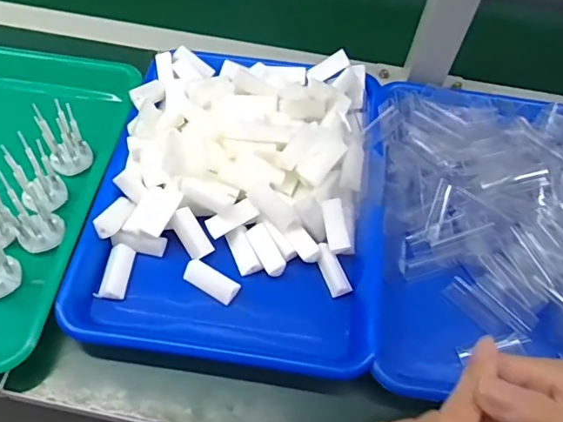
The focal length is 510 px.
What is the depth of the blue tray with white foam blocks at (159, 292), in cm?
46.1
